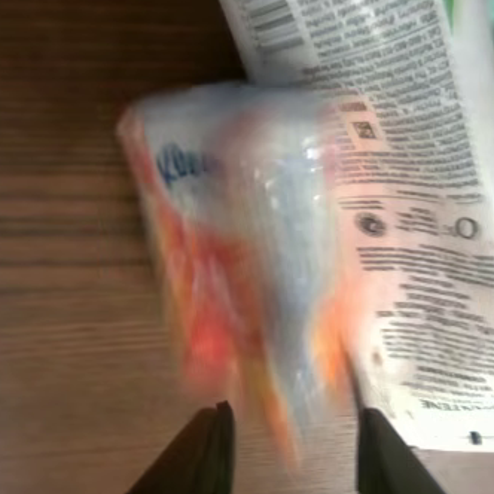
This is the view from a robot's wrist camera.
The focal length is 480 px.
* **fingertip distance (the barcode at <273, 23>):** 3 in
